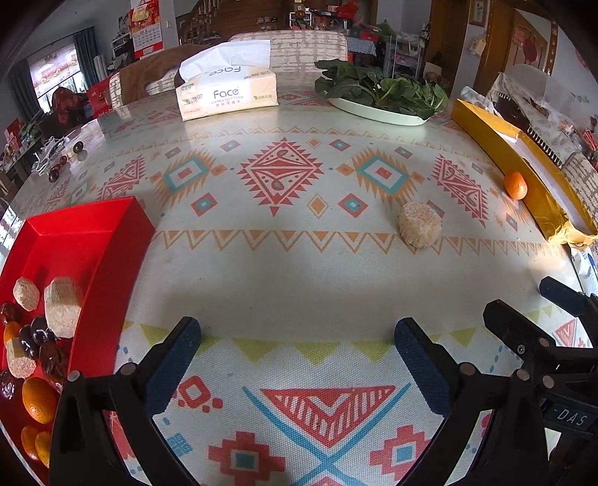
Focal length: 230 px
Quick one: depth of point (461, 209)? Its depth is about 0.168 meters.
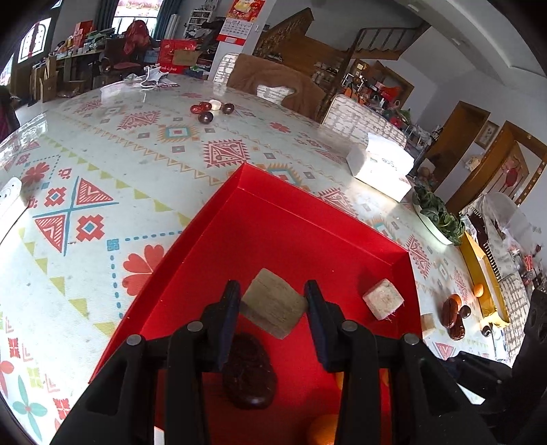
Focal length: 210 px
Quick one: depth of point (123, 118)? Its depth is about 0.266 meters.
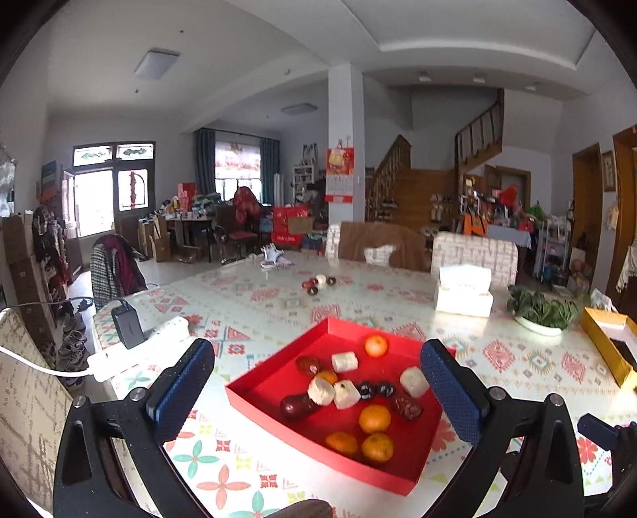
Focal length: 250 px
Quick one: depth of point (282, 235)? Its depth is about 3.043 meters.
